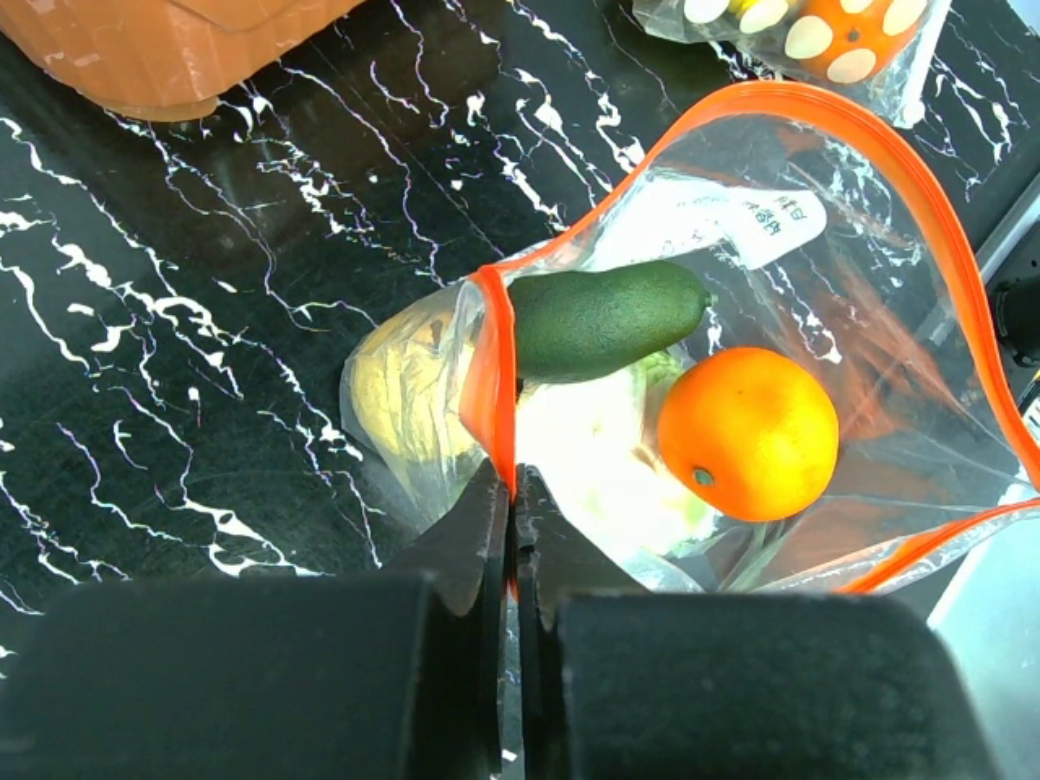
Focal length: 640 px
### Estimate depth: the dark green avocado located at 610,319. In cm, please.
25.5 cm

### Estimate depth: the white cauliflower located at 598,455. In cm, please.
29.5 cm

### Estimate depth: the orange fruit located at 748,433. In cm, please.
24.6 cm

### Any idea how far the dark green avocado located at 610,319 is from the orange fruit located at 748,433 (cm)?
7.0 cm

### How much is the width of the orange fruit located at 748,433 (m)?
0.073 m

